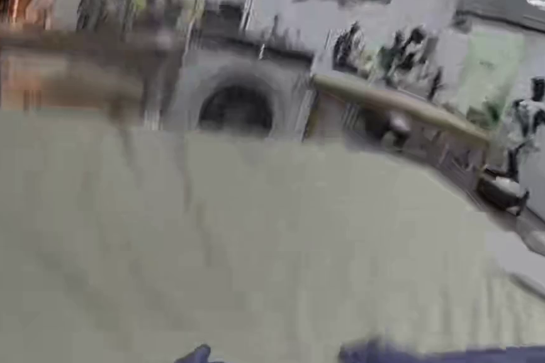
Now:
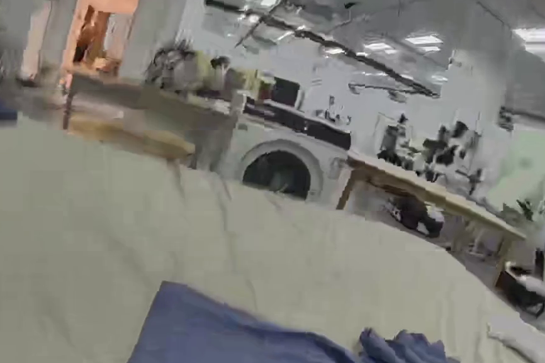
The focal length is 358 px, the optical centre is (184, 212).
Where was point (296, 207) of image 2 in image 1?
[265, 151]
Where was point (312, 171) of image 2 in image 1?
[273, 102]
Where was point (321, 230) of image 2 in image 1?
[298, 178]
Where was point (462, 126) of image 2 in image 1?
[418, 32]
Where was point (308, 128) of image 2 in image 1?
[263, 56]
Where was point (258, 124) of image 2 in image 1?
[208, 58]
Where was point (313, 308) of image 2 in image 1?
[307, 294]
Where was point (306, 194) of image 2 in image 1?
[270, 126]
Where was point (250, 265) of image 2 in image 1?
[225, 250]
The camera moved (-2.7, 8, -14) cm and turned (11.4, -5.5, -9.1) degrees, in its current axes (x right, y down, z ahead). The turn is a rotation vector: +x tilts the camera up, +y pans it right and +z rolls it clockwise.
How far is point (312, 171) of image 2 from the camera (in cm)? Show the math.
In image 1: (273, 102)
Lens distortion: too large to triangulate
Depth: about 173.9 cm
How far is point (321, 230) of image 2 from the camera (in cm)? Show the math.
In image 1: (298, 178)
Lens distortion: too large to triangulate
Depth: about 99.3 cm
